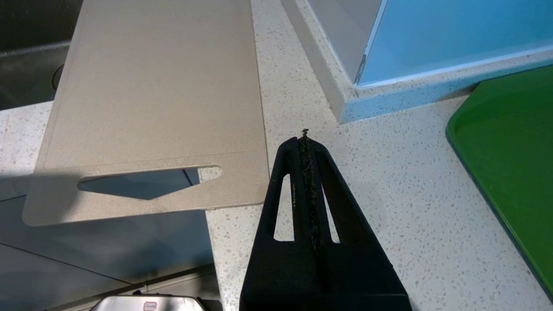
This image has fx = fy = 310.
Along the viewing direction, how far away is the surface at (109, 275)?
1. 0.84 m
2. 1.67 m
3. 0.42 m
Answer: 1
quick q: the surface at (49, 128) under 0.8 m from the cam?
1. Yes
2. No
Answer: 1
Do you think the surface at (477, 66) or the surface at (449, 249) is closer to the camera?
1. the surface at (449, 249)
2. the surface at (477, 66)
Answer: 1
